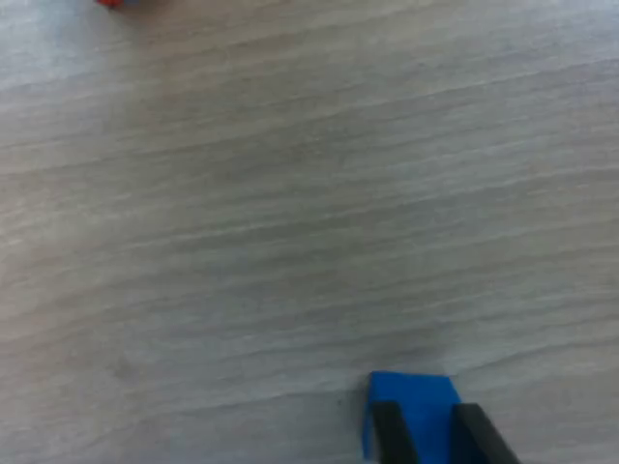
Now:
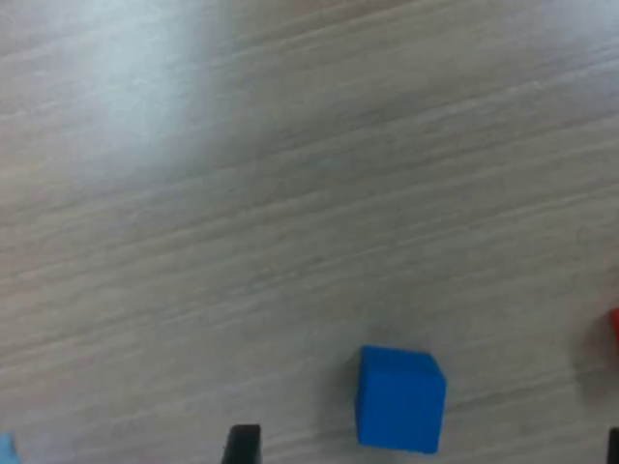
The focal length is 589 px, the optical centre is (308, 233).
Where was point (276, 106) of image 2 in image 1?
out of view
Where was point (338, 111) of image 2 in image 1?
out of view
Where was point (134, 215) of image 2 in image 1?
out of view
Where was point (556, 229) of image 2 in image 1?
out of view
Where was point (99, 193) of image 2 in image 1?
out of view
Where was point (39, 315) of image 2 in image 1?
out of view
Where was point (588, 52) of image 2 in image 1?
out of view
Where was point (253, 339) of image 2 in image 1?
out of view
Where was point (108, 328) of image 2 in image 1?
out of view
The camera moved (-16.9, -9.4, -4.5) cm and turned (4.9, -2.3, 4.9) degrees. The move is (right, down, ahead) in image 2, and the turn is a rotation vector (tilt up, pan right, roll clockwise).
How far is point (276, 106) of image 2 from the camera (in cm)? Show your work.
Match in image 1: out of view, so can't triangulate
Estimated depth ≈ 20.8 cm
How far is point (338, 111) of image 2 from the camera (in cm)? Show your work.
Match in image 1: out of view, so can't triangulate
Estimated depth ≈ 20.8 cm
